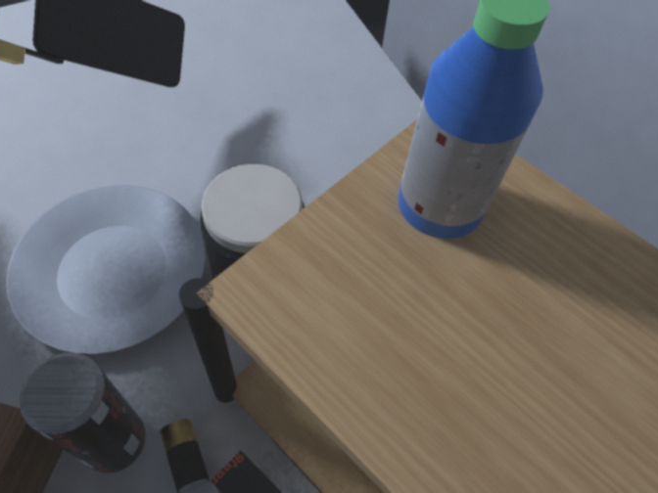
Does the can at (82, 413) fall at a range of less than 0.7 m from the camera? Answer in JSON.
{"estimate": true}
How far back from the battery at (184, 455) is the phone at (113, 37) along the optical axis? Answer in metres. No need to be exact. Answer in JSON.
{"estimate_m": 0.09}
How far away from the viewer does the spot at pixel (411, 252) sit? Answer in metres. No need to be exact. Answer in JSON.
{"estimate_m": 0.37}
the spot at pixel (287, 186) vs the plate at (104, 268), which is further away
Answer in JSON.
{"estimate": "plate at (104, 268)"}
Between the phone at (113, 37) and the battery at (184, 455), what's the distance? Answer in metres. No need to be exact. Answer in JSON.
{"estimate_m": 0.38}
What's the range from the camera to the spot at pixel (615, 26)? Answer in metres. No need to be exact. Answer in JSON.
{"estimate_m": 0.65}
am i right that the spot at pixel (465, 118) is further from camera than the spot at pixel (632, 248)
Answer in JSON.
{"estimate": false}
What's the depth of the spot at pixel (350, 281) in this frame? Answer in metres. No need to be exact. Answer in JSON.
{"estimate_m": 0.35}
